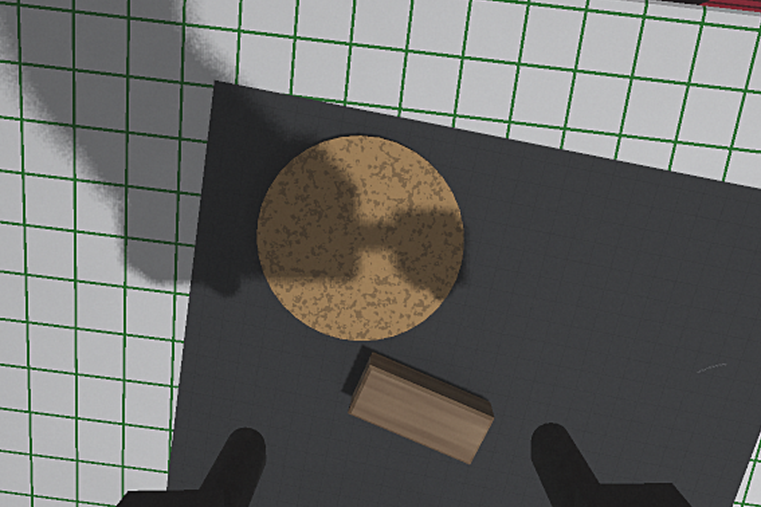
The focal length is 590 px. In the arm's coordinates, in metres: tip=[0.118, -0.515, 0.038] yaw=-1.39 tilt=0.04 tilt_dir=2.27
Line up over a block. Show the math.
Block: pixel (422, 408)
Going straight down, the gripper lands at: (404, 331)
Error right in the image ≈ 0.008 m
Error up in the image ≈ -0.030 m
Image right, in the arm's axes = (cos(yaw), sin(yaw)) = (cos(-1.39), sin(-1.39)) = (0.180, -0.984)
Image up, in the arm's axes = (-sin(yaw), cos(yaw)) = (0.984, 0.180)
Move = error right × image right + error up × image up = 0.008 × (0.180, -0.984) + (-0.030) × (0.984, 0.180) = (-0.028, -0.013) m
New position = tip + move = (0.118, -0.515) + (-0.028, -0.013) = (0.090, -0.528) m
Distance to move = √((-0.028)² + (-0.013)²) = 0.031 m
Lined up before the move (within 0.02 m)? 0.031 ≥ 0.02, so no
